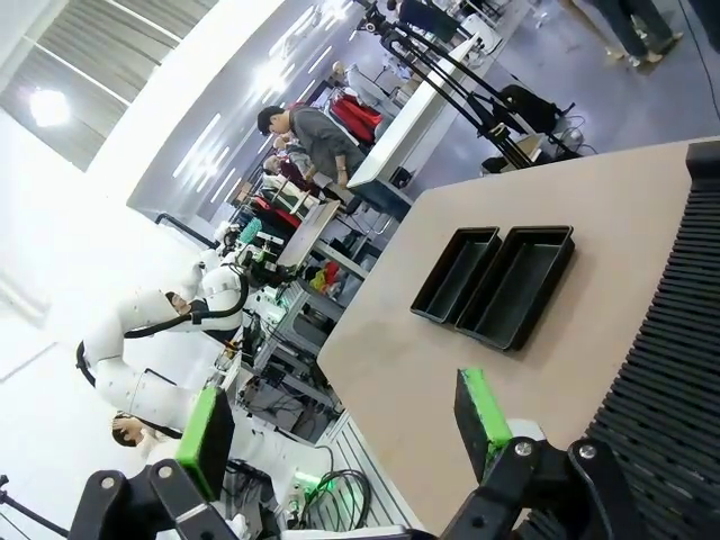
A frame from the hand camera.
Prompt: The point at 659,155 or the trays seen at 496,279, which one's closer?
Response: the point at 659,155

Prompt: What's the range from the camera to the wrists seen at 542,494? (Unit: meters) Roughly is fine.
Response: 0.09 m

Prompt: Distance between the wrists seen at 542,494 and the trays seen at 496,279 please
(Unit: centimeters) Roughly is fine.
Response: 55 cm

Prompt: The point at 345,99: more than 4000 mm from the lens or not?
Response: yes

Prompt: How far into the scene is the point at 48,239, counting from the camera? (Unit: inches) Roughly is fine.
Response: 138 in

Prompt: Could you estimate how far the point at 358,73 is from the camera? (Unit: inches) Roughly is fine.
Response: 216 in

